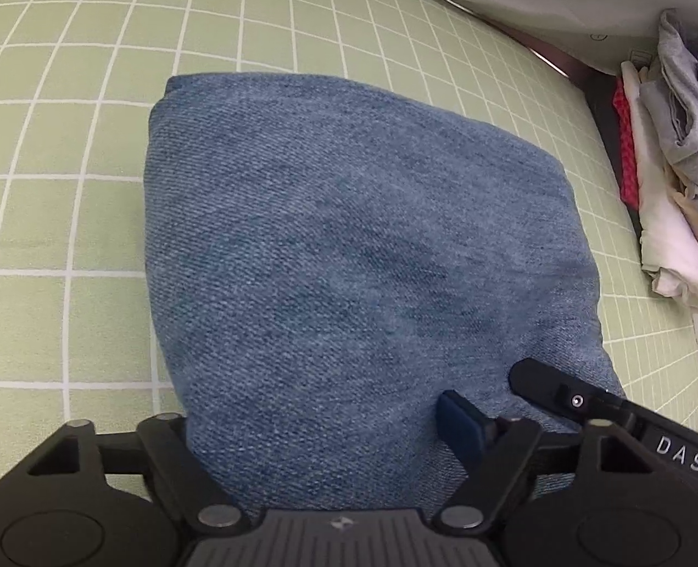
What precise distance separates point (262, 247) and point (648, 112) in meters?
0.599

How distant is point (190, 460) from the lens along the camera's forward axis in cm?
7.4

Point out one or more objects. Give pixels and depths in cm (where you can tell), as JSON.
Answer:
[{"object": "folded blue jeans", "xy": [341, 252]}, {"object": "green grid mat", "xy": [12, 175], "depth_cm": 13.4}]

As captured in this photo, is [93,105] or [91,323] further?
[93,105]

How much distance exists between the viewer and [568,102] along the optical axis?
0.489 metres

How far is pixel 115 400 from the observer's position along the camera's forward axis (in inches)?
5.29

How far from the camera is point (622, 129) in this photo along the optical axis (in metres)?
0.475

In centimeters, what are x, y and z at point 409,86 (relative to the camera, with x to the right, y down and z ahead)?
(4.7, -15.3, 28.9)

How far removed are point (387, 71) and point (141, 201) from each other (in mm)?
212

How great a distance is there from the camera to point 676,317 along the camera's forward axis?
49.9cm

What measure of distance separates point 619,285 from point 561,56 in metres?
0.362

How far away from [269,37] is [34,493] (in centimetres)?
27.5

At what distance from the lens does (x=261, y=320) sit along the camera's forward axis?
0.100 metres

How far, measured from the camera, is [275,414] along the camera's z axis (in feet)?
0.303

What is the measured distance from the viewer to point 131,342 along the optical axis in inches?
5.70

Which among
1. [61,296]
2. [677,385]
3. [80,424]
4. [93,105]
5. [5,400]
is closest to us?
[80,424]

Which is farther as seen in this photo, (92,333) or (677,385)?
(677,385)

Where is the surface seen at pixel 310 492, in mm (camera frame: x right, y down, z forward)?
(-9, 50, 89)
